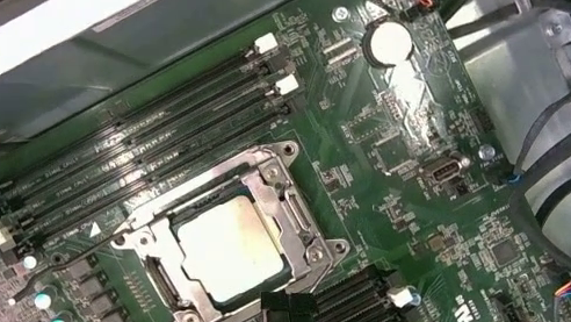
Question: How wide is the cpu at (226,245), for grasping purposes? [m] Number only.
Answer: 0.045

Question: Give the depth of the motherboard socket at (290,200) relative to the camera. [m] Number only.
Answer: 0.225

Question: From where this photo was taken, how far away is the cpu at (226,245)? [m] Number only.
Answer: 0.223

